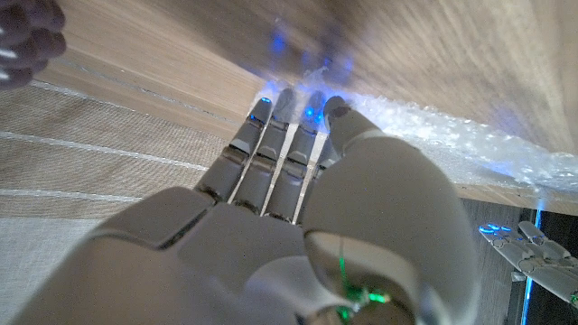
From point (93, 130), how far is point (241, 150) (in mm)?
564

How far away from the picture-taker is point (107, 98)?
44.1cm

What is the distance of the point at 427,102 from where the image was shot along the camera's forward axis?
0.467 ft

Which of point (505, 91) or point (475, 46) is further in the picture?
point (505, 91)

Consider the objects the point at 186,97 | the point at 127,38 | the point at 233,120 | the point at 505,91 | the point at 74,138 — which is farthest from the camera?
the point at 74,138

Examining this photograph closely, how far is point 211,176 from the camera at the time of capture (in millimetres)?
96

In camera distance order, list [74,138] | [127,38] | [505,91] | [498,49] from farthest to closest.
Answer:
[74,138]
[127,38]
[505,91]
[498,49]

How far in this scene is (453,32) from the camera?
8.6cm

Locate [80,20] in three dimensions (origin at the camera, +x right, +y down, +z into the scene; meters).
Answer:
(-0.163, -0.106, 0.154)

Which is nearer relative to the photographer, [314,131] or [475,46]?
[475,46]

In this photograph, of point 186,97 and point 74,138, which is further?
point 74,138

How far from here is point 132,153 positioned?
0.509 metres

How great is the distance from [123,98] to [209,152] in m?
0.237

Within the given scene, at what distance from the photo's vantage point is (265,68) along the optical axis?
0.154 meters

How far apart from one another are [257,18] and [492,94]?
14.1cm

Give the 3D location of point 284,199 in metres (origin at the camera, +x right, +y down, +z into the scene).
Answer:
(-0.004, 0.015, 0.111)

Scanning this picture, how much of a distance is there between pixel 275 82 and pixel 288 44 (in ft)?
0.136

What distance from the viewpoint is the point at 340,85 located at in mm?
147

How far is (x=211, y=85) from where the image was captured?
0.709 ft

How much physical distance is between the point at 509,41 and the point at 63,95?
0.695 meters

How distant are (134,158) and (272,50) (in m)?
0.549

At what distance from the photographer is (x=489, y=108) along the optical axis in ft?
0.437

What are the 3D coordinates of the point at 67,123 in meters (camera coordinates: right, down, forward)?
(-0.498, -0.095, 0.443)
